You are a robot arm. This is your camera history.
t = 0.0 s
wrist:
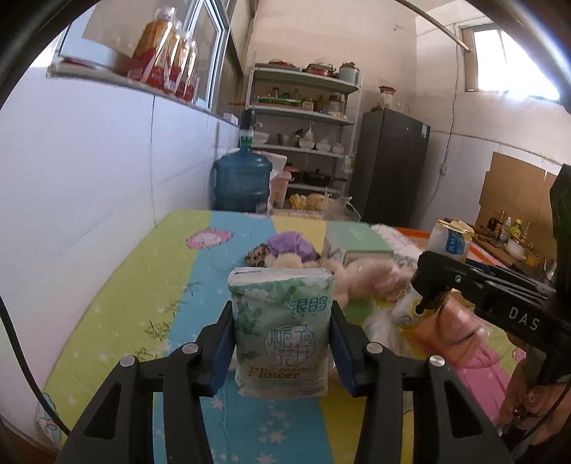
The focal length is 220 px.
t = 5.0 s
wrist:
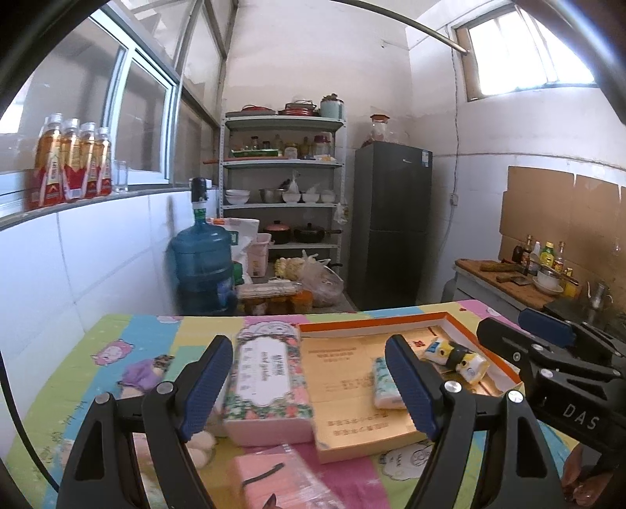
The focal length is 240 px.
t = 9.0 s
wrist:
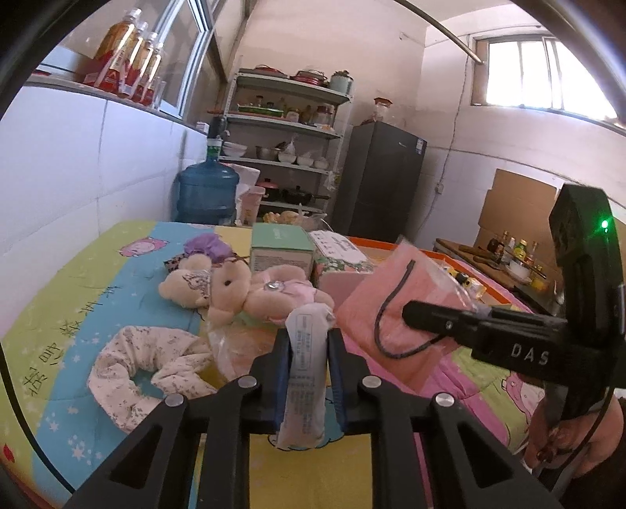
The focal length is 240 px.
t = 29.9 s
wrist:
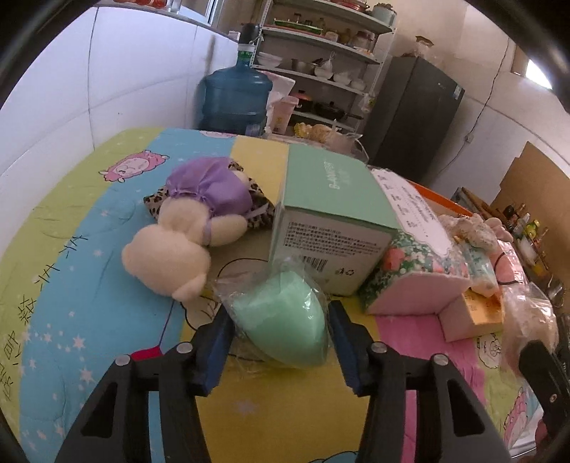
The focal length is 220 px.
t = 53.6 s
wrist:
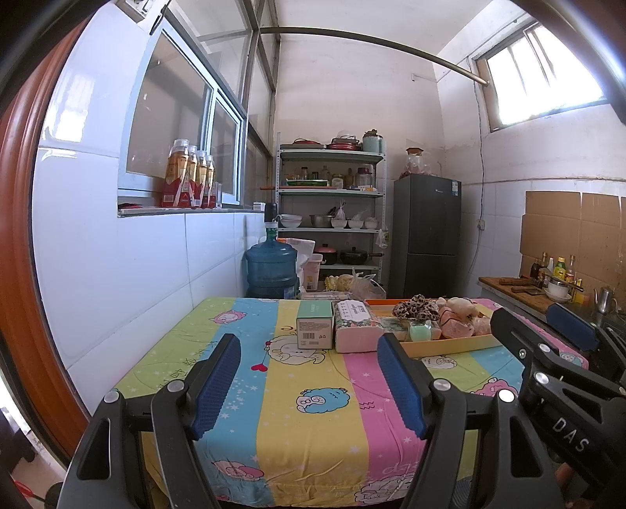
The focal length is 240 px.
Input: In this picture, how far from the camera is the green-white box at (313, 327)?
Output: 16.6 inches
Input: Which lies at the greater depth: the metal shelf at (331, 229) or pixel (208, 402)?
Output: The metal shelf at (331, 229)
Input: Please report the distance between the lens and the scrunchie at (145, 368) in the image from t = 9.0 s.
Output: 5.3 inches
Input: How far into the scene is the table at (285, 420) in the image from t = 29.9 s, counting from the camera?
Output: 3.5 inches
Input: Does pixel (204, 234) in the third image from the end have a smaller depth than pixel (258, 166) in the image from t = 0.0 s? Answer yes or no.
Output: Yes
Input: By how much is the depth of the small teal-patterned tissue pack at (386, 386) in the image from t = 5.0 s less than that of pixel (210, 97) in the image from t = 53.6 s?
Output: 18.7 inches
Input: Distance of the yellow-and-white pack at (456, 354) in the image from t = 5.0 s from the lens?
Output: 11.5 inches
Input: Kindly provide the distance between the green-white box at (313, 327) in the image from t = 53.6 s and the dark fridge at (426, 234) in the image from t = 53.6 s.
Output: 74.9 inches
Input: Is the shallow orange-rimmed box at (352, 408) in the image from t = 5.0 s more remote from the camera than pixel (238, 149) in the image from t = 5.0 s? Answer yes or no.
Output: No
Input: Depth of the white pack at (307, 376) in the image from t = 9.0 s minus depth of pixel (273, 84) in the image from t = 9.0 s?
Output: -56.9 inches
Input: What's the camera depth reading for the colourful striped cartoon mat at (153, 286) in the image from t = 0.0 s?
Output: 9.2 inches
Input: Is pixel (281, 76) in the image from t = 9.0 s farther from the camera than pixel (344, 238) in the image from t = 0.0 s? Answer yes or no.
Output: Yes
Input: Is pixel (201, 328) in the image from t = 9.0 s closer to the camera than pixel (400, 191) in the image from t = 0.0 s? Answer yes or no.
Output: Yes
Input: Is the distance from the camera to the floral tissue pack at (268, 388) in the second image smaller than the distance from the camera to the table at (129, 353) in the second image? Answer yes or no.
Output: Yes
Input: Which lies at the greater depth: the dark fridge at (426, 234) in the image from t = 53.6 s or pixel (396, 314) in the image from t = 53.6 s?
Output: The dark fridge at (426, 234) in the image from t = 53.6 s
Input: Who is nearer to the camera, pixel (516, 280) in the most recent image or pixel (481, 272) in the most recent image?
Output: Pixel (516, 280) in the most recent image
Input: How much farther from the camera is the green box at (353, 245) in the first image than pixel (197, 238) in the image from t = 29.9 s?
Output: 4.9 inches
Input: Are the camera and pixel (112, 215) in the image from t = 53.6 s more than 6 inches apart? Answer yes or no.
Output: Yes
